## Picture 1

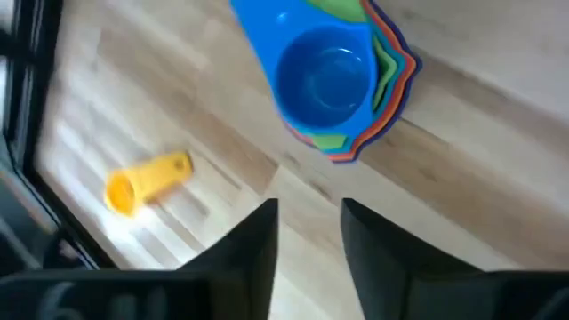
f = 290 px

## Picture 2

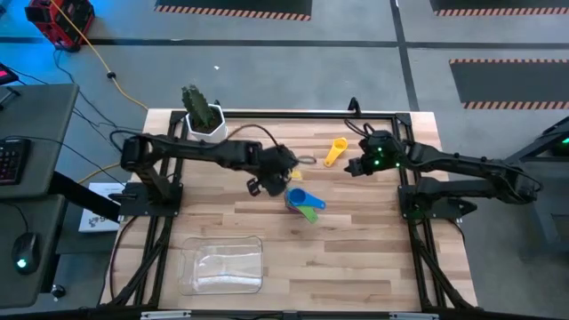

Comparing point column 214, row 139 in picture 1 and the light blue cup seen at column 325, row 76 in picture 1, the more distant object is point column 214, row 139 in picture 1.
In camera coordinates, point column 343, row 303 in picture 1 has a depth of 25.1 cm.
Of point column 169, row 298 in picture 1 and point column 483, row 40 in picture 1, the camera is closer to point column 169, row 298 in picture 1.
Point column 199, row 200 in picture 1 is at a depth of 31.1 cm.
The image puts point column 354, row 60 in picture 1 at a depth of 15.6 cm.
